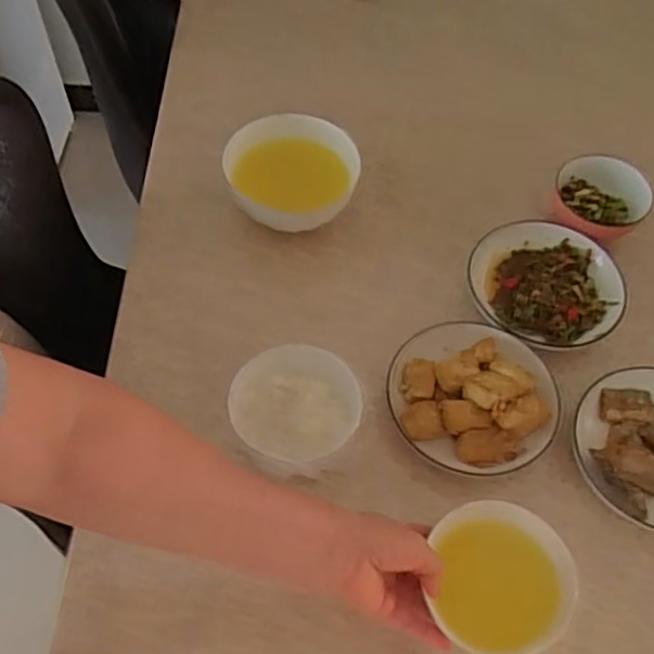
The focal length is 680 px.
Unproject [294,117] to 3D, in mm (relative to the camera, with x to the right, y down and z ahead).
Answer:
(-39, -244, 817)

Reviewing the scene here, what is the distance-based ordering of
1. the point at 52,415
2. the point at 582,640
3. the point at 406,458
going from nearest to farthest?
1. the point at 52,415
2. the point at 582,640
3. the point at 406,458

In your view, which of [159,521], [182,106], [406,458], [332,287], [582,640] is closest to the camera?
[159,521]

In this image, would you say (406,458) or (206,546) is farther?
(406,458)

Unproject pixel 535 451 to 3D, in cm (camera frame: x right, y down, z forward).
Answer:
(20.8, 12.5, 67.9)

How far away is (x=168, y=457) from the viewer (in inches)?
16.17

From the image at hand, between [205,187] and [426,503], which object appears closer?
[426,503]

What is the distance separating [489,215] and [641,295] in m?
0.202

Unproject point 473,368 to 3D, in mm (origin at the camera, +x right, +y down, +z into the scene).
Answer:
(150, 43, 700)

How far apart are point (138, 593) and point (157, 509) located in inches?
9.54

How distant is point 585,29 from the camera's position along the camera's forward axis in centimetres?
107.0

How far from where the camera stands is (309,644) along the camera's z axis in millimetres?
586

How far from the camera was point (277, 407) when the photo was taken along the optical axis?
65.0 cm

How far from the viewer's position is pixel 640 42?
1077 mm

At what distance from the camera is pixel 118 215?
1960 millimetres

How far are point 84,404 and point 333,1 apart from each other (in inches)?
37.54

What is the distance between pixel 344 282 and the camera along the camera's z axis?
810 mm

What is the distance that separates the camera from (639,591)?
0.633 m

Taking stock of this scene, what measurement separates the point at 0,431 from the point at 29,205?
1.789 ft

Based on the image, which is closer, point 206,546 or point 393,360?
point 206,546

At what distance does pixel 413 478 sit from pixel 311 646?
0.630 feet

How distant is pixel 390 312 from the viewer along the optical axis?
0.788 m

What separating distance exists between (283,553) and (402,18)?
85.5 cm
